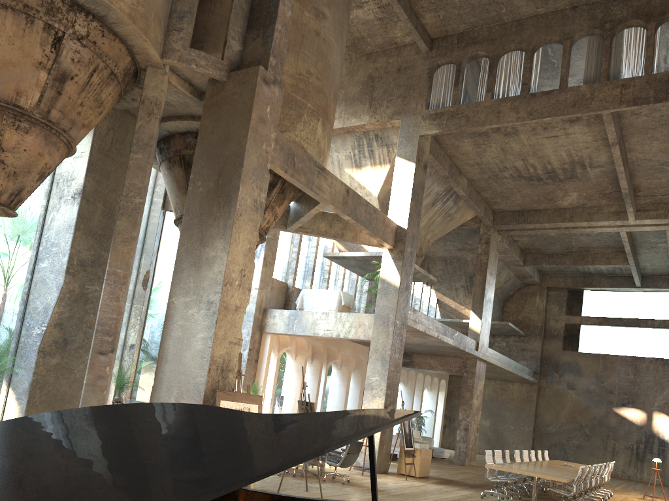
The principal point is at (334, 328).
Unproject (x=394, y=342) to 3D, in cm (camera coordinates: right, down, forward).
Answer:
(151, 37, 1447)

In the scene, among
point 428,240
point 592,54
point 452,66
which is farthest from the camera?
point 428,240

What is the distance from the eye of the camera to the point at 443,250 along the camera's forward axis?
82.9 feet

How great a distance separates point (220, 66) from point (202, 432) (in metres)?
8.60

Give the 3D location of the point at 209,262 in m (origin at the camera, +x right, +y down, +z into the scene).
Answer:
(-1.86, -0.97, 8.53)

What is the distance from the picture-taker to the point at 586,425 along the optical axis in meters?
27.1

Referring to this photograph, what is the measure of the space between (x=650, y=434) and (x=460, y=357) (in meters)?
11.2

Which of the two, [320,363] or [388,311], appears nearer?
[388,311]

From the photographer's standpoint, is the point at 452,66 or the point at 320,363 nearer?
the point at 452,66

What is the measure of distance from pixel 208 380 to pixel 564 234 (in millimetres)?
18675

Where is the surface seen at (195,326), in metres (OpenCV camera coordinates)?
(-2.05, -0.02, 8.44)

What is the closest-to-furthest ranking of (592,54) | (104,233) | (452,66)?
(104,233) < (592,54) < (452,66)

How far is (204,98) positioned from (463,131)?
7626 mm

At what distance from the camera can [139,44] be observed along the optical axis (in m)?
8.40

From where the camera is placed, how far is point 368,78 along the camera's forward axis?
16.3 metres

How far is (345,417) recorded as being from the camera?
1879 millimetres

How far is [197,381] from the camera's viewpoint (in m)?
8.21

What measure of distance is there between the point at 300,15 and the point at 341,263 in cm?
883

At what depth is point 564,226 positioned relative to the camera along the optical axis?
20286mm

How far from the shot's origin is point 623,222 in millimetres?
19143

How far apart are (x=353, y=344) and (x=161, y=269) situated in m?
38.7

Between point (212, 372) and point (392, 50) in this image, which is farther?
point (392, 50)

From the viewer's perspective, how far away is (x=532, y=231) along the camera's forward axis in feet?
69.6
